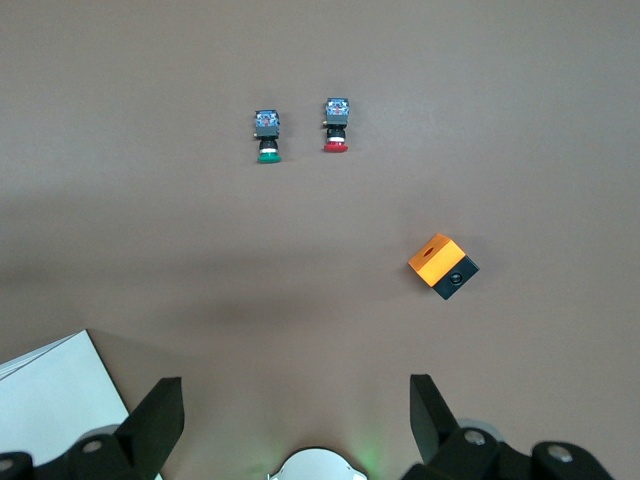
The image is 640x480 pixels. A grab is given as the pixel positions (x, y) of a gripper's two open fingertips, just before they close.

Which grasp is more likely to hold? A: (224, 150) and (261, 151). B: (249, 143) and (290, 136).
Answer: B

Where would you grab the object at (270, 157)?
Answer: [[252, 137], [286, 137]]

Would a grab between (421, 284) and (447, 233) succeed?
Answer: Yes

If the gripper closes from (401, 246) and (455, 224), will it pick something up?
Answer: No

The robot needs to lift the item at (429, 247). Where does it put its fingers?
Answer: [[424, 286], [462, 246]]

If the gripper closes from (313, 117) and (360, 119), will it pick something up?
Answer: Yes

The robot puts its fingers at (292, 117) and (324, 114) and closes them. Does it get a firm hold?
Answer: No

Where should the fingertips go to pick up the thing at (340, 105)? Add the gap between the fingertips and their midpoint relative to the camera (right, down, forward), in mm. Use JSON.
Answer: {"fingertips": [[320, 125], [352, 126]], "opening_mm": 51, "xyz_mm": [23, -185, 619]}

